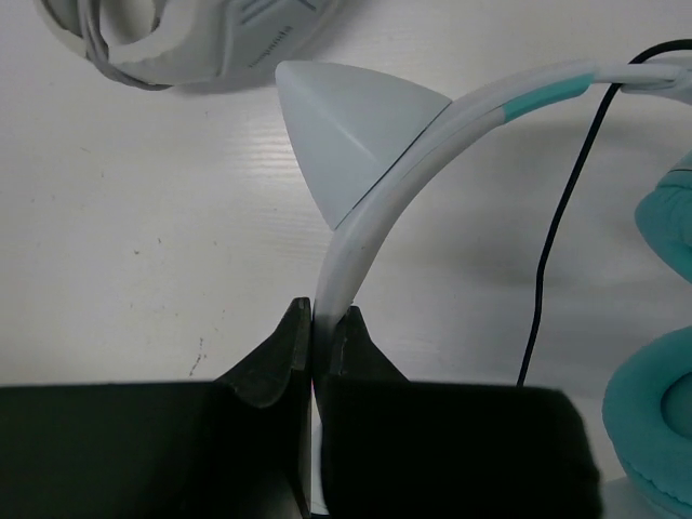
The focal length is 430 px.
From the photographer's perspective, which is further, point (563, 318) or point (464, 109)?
point (563, 318)

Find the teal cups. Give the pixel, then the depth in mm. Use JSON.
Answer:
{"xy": [660, 411], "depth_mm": 161}

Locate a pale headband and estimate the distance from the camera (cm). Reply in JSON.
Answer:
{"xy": [378, 207], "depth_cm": 11.4}

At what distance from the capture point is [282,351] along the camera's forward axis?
0.09m

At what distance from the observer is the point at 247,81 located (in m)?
0.30

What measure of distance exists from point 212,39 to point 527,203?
213 millimetres

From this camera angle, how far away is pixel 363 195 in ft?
0.38

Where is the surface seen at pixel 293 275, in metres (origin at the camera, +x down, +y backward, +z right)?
(0.009, -0.326, -0.040)

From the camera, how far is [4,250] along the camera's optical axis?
38.9 centimetres

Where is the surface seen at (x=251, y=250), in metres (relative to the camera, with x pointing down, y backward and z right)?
(-0.010, -0.330, -0.073)

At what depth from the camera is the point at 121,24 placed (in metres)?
0.26

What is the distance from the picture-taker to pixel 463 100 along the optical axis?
0.11m

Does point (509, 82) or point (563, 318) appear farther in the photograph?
point (563, 318)

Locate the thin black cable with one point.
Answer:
[548, 245]

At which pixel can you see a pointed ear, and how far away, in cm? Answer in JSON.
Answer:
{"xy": [346, 130], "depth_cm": 11.5}

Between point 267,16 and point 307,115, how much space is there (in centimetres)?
13.9

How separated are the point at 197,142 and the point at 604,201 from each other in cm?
28.6

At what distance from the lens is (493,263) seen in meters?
0.29

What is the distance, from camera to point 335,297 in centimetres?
12.2

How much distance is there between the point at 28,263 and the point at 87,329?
0.265 feet

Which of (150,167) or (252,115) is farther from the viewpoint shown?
(150,167)
